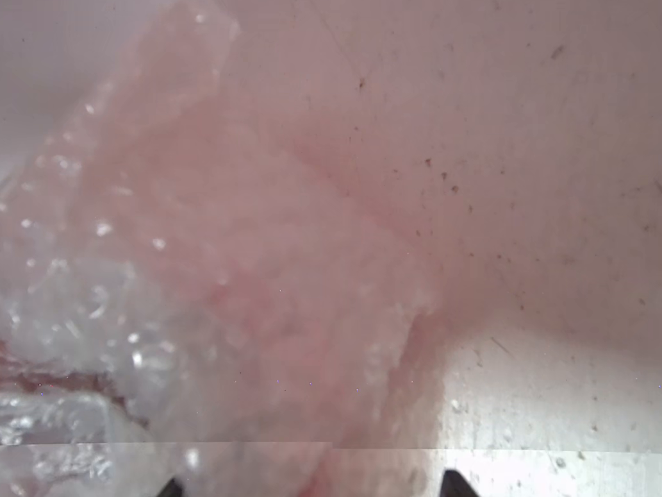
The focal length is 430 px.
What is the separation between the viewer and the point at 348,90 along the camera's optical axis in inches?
5.75

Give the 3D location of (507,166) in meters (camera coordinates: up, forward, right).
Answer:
(0.023, 0.130, 0.052)

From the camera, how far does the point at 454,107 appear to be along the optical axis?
133 millimetres

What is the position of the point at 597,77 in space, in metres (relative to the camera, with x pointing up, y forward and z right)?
(0.043, 0.118, 0.072)

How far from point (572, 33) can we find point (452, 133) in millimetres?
39

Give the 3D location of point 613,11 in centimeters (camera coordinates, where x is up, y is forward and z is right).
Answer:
(5.8, 11.6, 7.5)

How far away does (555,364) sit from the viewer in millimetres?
131

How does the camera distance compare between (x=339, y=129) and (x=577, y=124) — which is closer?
(x=577, y=124)

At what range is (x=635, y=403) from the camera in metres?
0.123

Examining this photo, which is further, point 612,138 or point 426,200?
point 426,200

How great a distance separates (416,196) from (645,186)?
0.202 ft

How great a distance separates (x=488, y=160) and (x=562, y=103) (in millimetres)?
23

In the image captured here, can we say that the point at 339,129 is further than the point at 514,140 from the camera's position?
Yes

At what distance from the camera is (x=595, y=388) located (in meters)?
0.127

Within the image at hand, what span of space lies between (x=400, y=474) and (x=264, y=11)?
160 mm

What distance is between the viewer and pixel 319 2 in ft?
0.483

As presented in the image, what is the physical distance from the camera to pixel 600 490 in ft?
0.424

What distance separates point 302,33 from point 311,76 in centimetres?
1.4

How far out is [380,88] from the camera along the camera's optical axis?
14.2cm

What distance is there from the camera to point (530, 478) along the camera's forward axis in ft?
0.451

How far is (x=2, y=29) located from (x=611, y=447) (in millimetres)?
310
